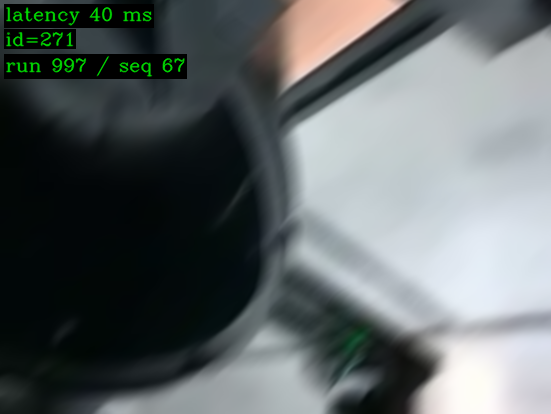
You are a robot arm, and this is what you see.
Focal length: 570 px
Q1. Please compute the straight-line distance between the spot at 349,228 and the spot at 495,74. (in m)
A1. 0.74

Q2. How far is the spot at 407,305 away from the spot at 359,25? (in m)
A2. 2.06

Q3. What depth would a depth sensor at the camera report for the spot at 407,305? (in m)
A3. 2.17

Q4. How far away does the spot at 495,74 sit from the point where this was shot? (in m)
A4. 1.24

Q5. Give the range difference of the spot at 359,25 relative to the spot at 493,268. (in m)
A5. -1.62

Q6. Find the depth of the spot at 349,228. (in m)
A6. 1.86

